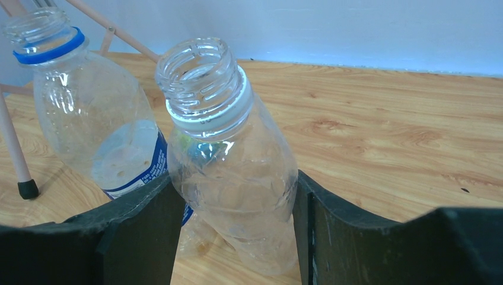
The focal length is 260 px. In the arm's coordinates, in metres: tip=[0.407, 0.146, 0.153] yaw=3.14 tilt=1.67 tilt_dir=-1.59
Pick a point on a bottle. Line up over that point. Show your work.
Bottle: pixel (104, 136)
Going straight down, the gripper lands at: (238, 171)
Gap right in the image ≈ -0.067 m
Gap up in the image ≈ 0.005 m
Image right, in the arm's axes = (cos(yaw), sin(yaw)) = (cos(3.14), sin(3.14)) = (-1.000, 0.002)
Image up, in the arm's axes = (-sin(yaw), cos(yaw)) = (-0.002, -1.000)
Move = gap right × image right + gap up × image up = -0.067 × (-1.000, 0.002) + 0.005 × (-0.002, -1.000) = (0.067, -0.005) m
Target = tip + move = (0.407, 0.146) + (0.067, -0.005) = (0.474, 0.141) m
Distance to move = √(0.067² + (-0.005)²) = 0.067 m
Lined up before moving (within 0.02 m)? 0.067 ≥ 0.02, so no
